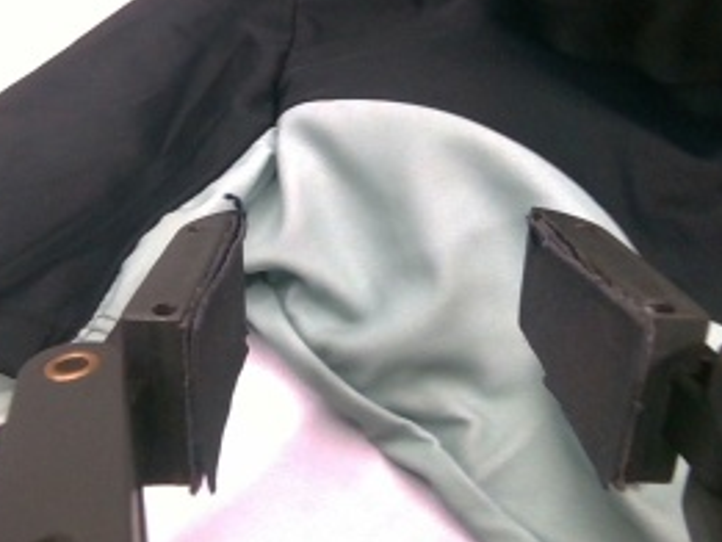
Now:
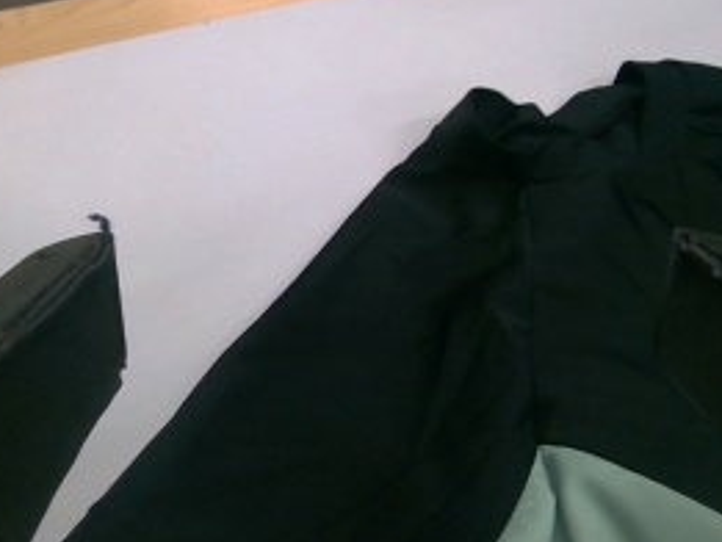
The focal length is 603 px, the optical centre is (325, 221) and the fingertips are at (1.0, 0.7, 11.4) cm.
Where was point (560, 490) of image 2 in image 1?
[277, 141]
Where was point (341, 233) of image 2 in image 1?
[122, 12]
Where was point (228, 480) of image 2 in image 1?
out of view
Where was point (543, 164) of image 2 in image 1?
out of view
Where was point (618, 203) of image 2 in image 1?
out of view
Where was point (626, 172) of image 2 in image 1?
out of view
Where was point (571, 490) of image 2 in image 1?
[284, 137]
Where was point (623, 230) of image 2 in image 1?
out of view
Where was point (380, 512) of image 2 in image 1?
[107, 207]
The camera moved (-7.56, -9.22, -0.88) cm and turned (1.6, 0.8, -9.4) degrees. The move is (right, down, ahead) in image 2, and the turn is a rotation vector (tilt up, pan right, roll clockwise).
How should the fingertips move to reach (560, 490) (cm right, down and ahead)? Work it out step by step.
Match in image 1: (277, 141)
Lens distortion: small
With the camera's turn undone = (277, 141) rotated by (-1.6, -0.8, 9.4) degrees = (281, 151)
Parallax in y = 151 - 490 = -339 px
Pixels from centre = 151 - 221 = -70 px
Depth = (focal length * move down - pixels from centre * move ahead) / parallax = (603 * (-9.22) - (-70) * (-0.88)) / (-339) = (-5559.66 - 61.6) / (-339) = -5621.26 / (-339) = 16.6 cm
Right of the camera = (x - centre x) * depth / focal length = (560 - 325) * 16.6 / 603 = 6.5 cm
Down from the camera = (y - centre y) * depth / focal length = (490 - 221) * 16.6 / 603 = 7.4 cm
Offset = (right, down, depth) - fingertips = (6.5, 7.4, 16.6) - (1.0, 0.7, 11.4) = (5.5, 6.7, 5.2) cm
Between the fingers? no
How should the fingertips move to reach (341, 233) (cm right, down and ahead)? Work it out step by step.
Match in image 1: (122, 12)
Lens distortion: small
With the camera's turn undone = (122, 12) rotated by (-1.6, -0.8, 9.4) degrees = (150, -1)
Parallax in y = -1 - 233 = -234 px
Pixels from centre = -1 - 221 = -222 px
Depth = (focal length * move down - pixels from centre * move ahead) / parallax = (603 * (-9.22) - (-222) * (-0.88)) / (-234) = (-5559.66 - 195.36) / (-234) = -5755.02 / (-234) = 24.6 cm
Right of the camera = (x - centre x) * depth / focal length = (341 - 325) * 24.6 / 603 = 0.7 cm
Down from the camera = (y - centre y) * depth / focal length = (233 - 221) * 24.6 / 603 = 0.5 cm
Offset = (right, down, depth) - fingertips = (0.7, 0.5, 24.6) - (1.0, 0.7, 11.4) = (-0.3, -0.2, 13.2) cm
Between the fingers? no
